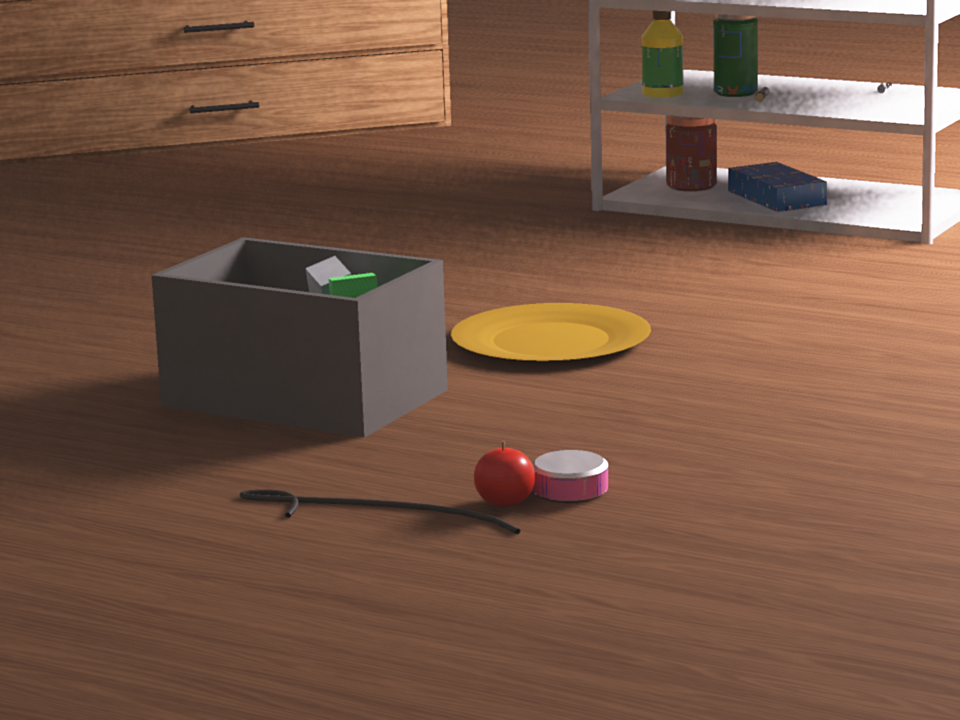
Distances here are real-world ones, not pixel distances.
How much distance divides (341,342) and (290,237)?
38.79 inches

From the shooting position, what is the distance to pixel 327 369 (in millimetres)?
2927

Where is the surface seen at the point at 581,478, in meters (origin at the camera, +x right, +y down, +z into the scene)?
(0.111, 0.130, 2.683)

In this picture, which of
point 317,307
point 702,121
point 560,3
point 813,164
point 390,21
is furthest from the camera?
point 560,3

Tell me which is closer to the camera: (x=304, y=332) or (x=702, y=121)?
(x=304, y=332)

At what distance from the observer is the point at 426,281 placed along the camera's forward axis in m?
3.015

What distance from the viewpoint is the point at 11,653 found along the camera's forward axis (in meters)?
2.354

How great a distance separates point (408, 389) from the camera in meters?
3.007

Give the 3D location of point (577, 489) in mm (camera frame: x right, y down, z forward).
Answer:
(107, 142, 2685)

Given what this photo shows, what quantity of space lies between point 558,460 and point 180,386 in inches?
22.33

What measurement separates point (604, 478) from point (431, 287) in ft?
1.435

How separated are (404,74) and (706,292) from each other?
1271 mm

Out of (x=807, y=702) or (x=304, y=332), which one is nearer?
(x=807, y=702)

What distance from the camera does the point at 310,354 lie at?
293.4cm

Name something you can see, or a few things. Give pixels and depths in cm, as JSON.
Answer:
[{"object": "can", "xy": [570, 476], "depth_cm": 268.2}]

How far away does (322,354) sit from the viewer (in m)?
2.925

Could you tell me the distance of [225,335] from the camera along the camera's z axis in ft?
9.807

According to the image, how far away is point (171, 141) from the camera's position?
450.3 centimetres
